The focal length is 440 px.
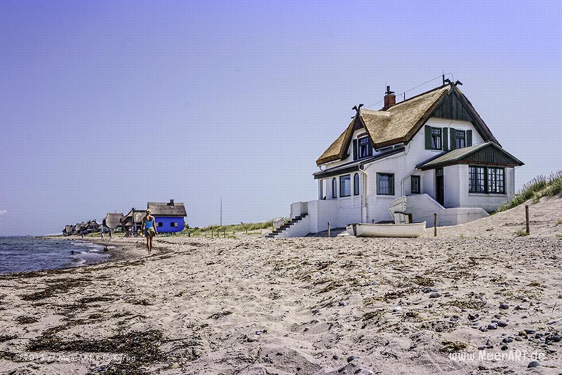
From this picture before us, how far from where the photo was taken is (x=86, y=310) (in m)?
7.56

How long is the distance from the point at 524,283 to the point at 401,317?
213cm

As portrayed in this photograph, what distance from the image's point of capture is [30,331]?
6.38 metres

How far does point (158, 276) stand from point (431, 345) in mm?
8596

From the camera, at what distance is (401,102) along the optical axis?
3191 cm

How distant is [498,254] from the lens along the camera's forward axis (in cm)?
910

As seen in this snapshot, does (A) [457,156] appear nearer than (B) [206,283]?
No

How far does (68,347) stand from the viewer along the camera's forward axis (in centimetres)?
555

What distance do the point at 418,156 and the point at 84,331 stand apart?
23.2 m

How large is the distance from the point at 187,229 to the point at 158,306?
61630mm

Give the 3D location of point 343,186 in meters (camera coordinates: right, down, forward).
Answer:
(3.95, -0.09, 27.89)

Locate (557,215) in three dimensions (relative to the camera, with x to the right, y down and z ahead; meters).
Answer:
(11.00, 1.11, 17.56)

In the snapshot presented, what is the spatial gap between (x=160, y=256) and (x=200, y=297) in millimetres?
12082

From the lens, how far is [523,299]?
5.13 metres

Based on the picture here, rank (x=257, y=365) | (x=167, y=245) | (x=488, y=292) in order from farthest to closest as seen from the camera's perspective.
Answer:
(x=167, y=245) → (x=488, y=292) → (x=257, y=365)

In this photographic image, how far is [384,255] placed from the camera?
9.99 metres

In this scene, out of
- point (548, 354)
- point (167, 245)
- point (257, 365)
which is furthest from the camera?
point (167, 245)

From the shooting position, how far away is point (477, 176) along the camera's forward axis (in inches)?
961

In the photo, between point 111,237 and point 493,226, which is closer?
point 493,226

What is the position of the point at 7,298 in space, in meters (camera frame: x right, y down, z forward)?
(-5.62, 2.28, 9.06)

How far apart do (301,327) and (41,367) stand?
2.99m

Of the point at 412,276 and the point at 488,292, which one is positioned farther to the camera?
the point at 412,276

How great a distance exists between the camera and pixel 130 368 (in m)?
4.66
